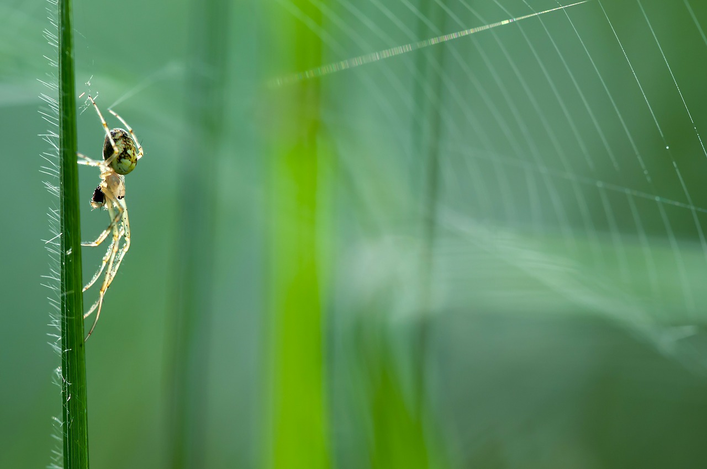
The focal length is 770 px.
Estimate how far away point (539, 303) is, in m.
0.09
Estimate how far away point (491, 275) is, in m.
0.09
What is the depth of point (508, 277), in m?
0.09
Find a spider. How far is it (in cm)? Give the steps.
Location: (112, 202)
Edges: (87, 340), (116, 115)
Apparent span = √((116 - 87)² + (340 - 115)²) = 227 px
Physical span ≈ 2.0 cm
Distance from the camera = focal length · physical span / apparent span = 770 · 2.0 / 227 = 6.8 cm
